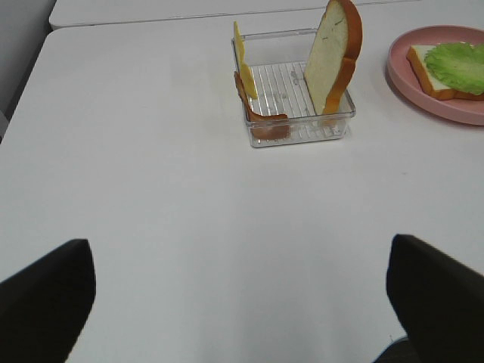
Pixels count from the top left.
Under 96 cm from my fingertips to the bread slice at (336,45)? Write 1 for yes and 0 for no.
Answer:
1
